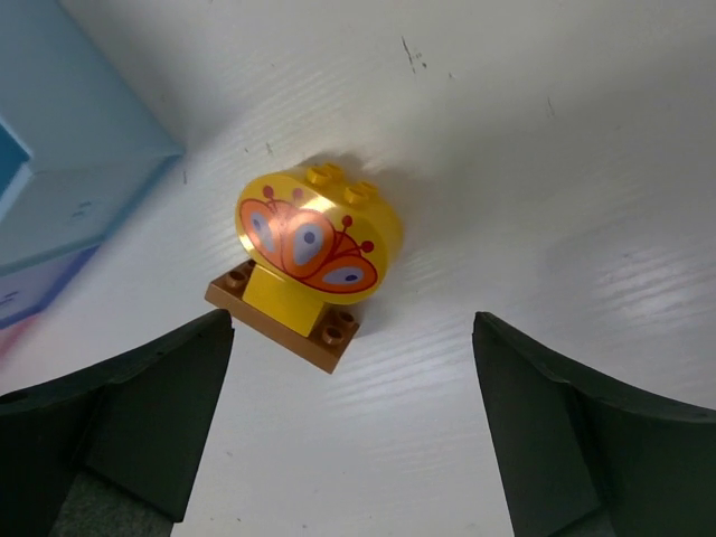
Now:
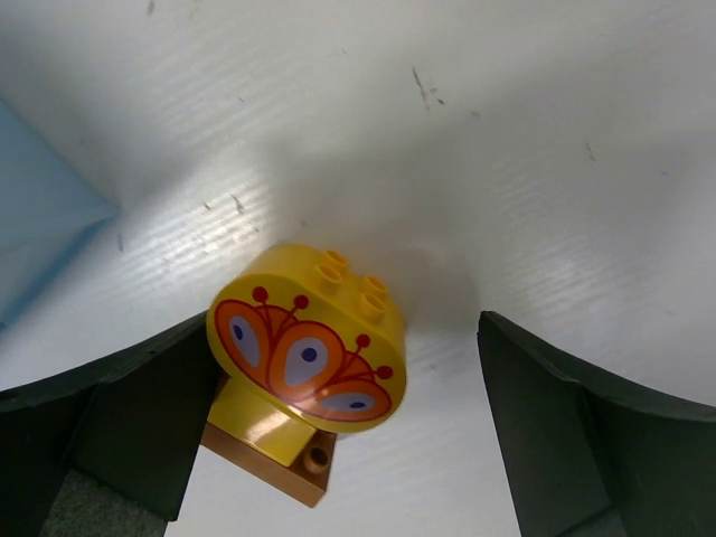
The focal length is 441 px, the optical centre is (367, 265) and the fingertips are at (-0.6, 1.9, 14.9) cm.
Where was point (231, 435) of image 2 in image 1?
[261, 312]
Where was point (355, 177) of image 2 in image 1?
[357, 125]
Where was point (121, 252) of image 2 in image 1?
[185, 185]
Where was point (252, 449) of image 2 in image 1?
[278, 323]
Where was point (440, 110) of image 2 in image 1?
[423, 71]
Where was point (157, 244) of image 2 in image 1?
[211, 179]
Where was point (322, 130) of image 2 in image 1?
[333, 87]
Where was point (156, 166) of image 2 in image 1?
[212, 116]
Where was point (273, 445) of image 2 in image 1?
[294, 319]
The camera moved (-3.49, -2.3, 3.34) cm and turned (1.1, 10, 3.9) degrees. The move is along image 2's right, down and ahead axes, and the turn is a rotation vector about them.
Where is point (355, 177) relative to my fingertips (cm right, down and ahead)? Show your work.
Same point in image 1: (357, 125)
Lens distortion: small
With the camera's turn undone = (357, 125) rotated by (-1.1, -10, -3.9) degrees = (270, 135)
Parallax in x = 270 - 355 = -85 px
Pixels from centre = 270 - 367 = -97 px
Depth = (focal length · move right - pixels from centre · move ahead) / parallax = (441 · (-3.49) - (-97) · 3.34) / (-85) = (-1539.09 - (-323.98)) / (-85) = -1215.11 / (-85) = 14.3 cm
Right of the camera = (x - centre x) · depth / focal length = (355 - 367) · 14.3 / 441 = -0.4 cm
Down from the camera = (y - centre y) · depth / focal length = (177 - 265) · 14.3 / 441 = -2.9 cm
Offset = (right, down, depth) - fingertips = (-0.4, -2.9, 14.3) - (-0.6, 1.9, 14.9) = (0.2, -4.8, -0.6) cm
Is that point where the fingertips would close? no
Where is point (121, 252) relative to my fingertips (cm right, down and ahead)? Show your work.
Same point in image 1: (185, 185)
Lens distortion: small
With the camera's turn undone = (185, 185) rotated by (-1.1, -10, -3.9) degrees = (82, 203)
Parallax in y = 203 - 252 = -49 px
Pixels from centre = 203 - 265 = -62 px
Depth = (focal length · move down - pixels from centre · move ahead) / parallax = (441 · (-2.3) - (-62) · 3.34) / (-49) = (-1014.3 - (-207.08)) / (-49) = -807.22 / (-49) = 16.5 cm
Right of the camera ≈ -9.4 cm
Down from the camera ≈ -0.5 cm
Offset = (right, down, depth) - fingertips = (-9.4, -0.5, 16.5) - (-0.6, 1.9, 14.9) = (-8.8, -2.4, 1.6) cm
Is that point where the fingertips would close? no
